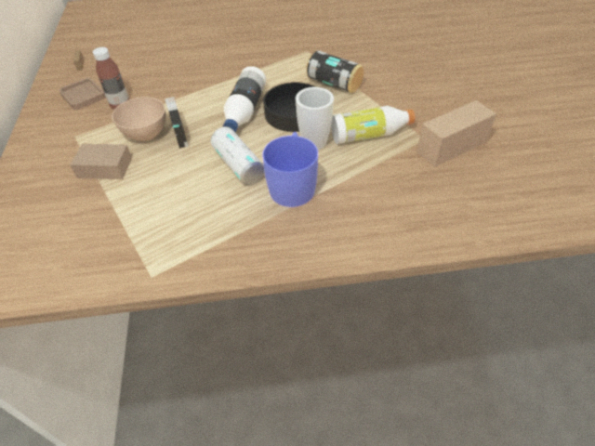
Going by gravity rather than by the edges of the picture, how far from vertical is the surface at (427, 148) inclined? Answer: 0 deg
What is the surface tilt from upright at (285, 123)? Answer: 0 deg
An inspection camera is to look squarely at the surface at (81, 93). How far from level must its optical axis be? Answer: 89 deg
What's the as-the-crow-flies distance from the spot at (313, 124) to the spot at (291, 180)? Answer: 16 centimeters
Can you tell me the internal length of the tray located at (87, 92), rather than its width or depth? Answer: 8 centimeters
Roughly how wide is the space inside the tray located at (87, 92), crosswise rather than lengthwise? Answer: 7 centimeters
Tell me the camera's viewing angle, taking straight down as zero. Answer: 41 deg
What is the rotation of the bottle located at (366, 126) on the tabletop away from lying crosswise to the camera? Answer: 13 deg
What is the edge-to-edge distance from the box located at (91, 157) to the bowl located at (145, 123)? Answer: 3 centimeters
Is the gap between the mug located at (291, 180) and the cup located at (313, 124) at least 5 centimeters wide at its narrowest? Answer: no
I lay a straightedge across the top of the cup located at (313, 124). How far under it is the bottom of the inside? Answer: 10 centimeters
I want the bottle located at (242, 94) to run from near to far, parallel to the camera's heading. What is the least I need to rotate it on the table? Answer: 14 deg
